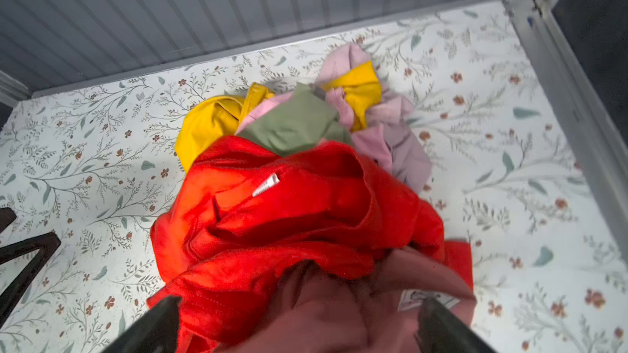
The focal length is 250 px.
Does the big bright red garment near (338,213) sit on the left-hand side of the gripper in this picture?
Nope
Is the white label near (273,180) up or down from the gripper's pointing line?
down
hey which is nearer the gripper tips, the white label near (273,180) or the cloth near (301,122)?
white label
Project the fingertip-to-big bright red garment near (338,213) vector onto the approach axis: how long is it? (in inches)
5.2
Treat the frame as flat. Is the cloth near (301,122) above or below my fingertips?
Above
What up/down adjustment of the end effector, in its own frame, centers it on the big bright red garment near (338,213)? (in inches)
down: 2.3
